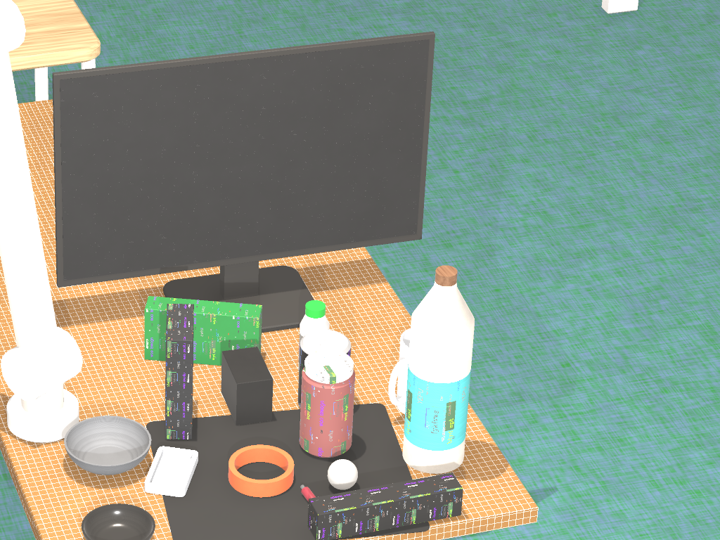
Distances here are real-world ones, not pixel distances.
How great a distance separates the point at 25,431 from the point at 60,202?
35.9cm

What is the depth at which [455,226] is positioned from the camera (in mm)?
5456

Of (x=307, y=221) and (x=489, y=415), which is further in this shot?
(x=489, y=415)

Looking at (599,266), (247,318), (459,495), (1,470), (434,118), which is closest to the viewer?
(459,495)

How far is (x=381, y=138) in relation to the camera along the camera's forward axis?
12.879 ft

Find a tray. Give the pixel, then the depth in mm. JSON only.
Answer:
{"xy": [171, 471], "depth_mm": 3624}

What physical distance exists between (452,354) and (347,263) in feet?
2.011

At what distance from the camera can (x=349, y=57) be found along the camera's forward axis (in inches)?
150.87

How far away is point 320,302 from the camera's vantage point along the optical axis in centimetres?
381.2

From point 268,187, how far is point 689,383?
4.513 feet

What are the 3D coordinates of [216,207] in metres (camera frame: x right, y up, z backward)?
(-0.218, 0.095, -3.894)

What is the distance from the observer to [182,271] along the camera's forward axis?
12.914ft

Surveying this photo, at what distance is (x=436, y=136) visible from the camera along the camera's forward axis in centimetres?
579.2

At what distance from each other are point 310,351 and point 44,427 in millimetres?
395

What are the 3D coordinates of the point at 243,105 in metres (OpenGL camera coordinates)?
(-0.173, 0.245, -3.817)

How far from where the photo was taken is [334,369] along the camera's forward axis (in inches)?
142.10

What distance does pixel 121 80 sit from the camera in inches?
146.87

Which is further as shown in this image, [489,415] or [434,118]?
[434,118]

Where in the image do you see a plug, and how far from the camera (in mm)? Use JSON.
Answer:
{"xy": [306, 492], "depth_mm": 3581}
